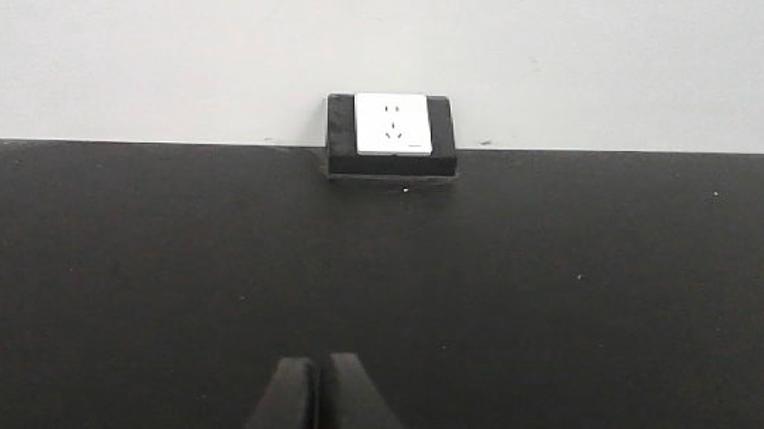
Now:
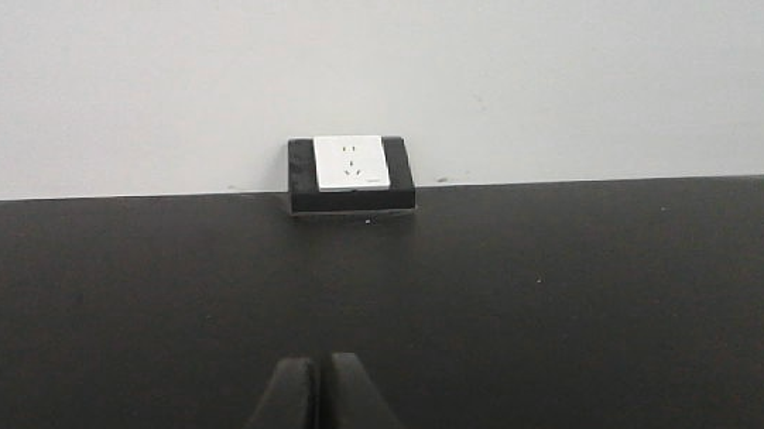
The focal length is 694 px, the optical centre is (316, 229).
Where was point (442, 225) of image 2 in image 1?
[482, 198]
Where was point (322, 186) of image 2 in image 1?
[361, 149]
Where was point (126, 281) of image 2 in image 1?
[160, 248]
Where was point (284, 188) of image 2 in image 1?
[322, 144]
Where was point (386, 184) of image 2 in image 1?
[427, 150]
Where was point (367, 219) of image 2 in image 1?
[405, 187]
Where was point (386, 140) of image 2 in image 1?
[431, 100]
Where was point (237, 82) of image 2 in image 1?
[280, 31]
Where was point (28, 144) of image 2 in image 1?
[65, 85]
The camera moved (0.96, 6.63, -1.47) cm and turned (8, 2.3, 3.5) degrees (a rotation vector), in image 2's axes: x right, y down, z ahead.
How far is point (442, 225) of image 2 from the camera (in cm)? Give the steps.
Same point in image 1: (482, 198)
Lens distortion: small
With the camera's turn undone = (482, 198) rotated by (-8, -2.3, -3.5) degrees = (454, 286)
Parallax in y = 286 - 225 = 61 px
Pixels from centre = 286 - 229 = 57 px
Depth = (focal length * move down - pixels from centre * move ahead) / parallax = (694 * 6.63 - 57 * (-1.47)) / 61 = (4601.22 - (-83.79)) / 61 = 4685.01 / 61 = 76.8 cm
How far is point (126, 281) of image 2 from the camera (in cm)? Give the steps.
Same point in image 1: (160, 248)
Lens distortion: small
With the camera's turn undone = (160, 248) rotated by (-8, -2.3, -3.5) degrees = (132, 357)
Parallax in y = 357 - 281 = 76 px
Pixels from centre = 357 - 229 = 128 px
Depth = (focal length * move down - pixels from centre * move ahead) / parallax = (694 * 6.63 - 128 * (-1.47)) / 76 = (4601.22 - (-188.16)) / 76 = 4789.38 / 76 = 63.0 cm
